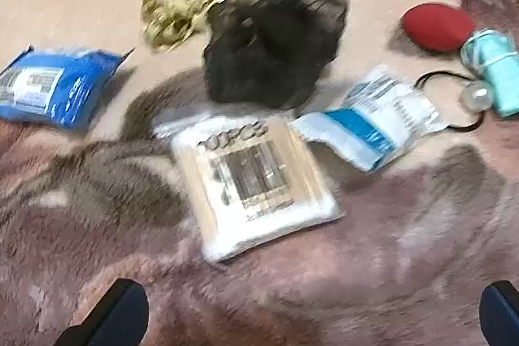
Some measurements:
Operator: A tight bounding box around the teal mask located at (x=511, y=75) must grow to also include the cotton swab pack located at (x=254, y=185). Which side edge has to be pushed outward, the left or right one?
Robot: Left.
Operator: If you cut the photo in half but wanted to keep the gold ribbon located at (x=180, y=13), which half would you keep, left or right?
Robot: Left.
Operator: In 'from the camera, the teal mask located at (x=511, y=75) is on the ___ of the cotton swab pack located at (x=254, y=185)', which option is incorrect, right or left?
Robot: Left.
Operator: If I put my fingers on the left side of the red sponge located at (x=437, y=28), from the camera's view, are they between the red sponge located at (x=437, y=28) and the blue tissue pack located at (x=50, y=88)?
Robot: Yes.
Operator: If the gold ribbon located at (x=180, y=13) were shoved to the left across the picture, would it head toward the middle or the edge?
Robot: The edge.
